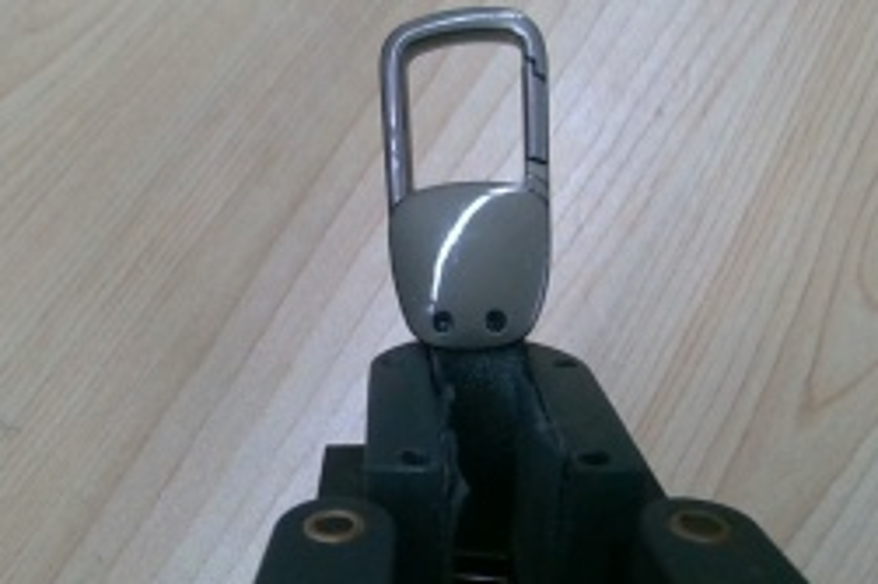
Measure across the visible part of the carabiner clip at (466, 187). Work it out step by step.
True size ≈ 4.9 cm
Opposite edges: (463, 8), (470, 347)
Size in pixels = sqrt((470 - 463)^2 + (347 - 8)^2) = 339 px
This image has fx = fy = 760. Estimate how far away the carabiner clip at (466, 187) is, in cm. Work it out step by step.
Depth = focal length * true size / size in pixels = 760 * 4.9 / 339 = 11.0 cm
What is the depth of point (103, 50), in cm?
21.5
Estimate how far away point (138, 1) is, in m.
0.216
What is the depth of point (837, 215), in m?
0.179
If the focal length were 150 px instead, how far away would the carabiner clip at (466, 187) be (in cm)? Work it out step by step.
Depth = focal length * true size / size in pixels = 150 * 4.9 / 339 = 2.2 cm
